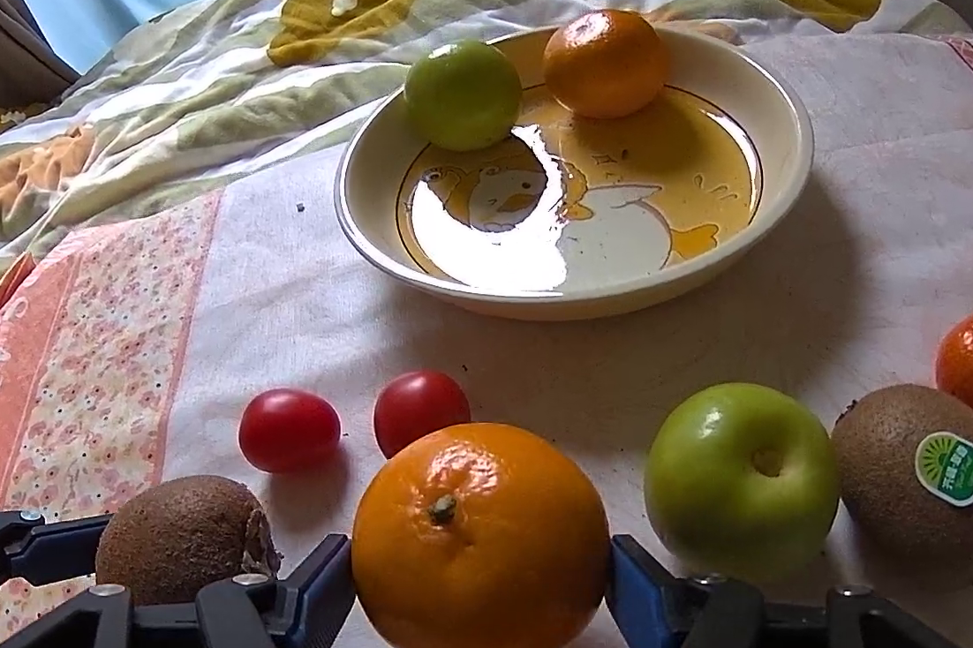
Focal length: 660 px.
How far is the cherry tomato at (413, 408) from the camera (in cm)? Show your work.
Real size: about 3.0 cm
Opposite edges: (374, 426), (459, 387)
Apparent size = sqrt((459 - 374)^2 + (426 - 387)^2) = 94 px
Distance = focal length * real size / apparent size = 660 * 3.0 / 94 = 21.1 cm
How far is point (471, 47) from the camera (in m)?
0.27
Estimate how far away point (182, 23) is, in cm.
100.8
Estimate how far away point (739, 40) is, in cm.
60.1
